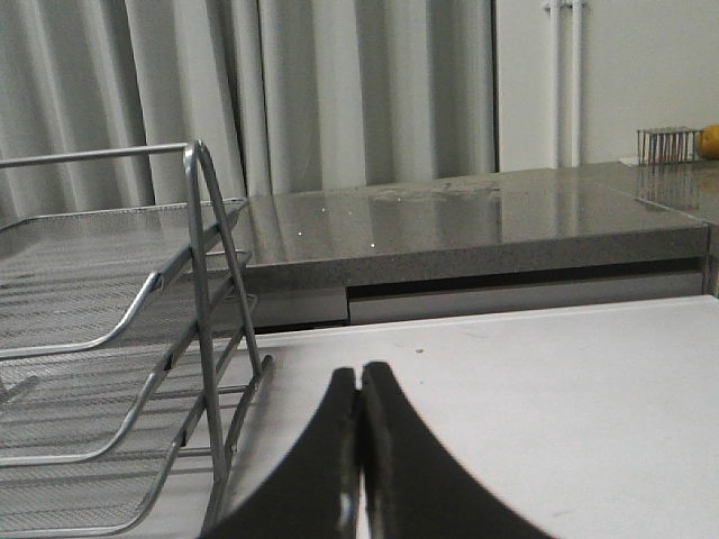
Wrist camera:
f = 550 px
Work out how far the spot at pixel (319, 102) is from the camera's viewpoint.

130.0 centimeters

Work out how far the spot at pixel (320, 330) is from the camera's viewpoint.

71.0 centimeters

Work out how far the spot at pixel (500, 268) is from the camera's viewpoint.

68.4 centimeters

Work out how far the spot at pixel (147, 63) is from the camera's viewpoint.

123.3 centimeters

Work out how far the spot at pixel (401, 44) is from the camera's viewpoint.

124.0 centimeters

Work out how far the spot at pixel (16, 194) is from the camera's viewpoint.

133.9 centimeters

